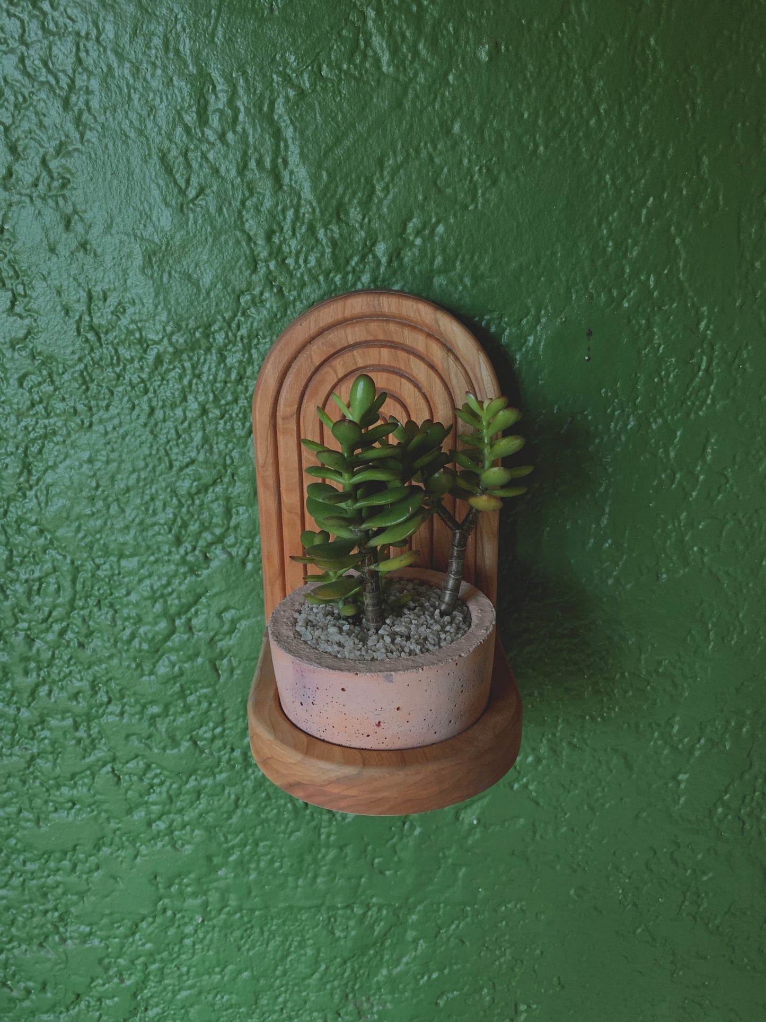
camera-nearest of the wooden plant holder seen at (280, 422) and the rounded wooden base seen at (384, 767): the rounded wooden base
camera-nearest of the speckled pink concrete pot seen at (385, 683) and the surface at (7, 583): the speckled pink concrete pot seen at (385, 683)
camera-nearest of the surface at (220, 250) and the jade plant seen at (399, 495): the jade plant seen at (399, 495)
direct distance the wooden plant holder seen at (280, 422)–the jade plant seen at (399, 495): 10 centimetres
